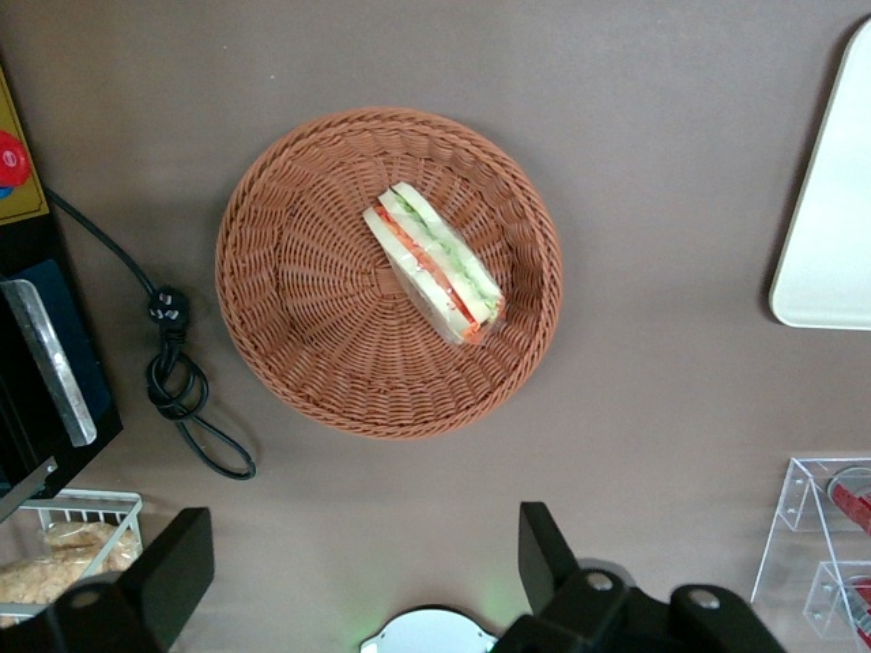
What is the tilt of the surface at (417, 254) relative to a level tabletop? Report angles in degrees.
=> 33
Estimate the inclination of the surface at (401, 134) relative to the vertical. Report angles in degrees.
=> 33
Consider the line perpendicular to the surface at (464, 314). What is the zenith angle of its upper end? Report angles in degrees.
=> 13
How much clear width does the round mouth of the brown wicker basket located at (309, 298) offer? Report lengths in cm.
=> 26.9
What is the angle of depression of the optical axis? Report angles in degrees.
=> 69
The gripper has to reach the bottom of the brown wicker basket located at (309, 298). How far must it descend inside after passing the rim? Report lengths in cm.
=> 4.6
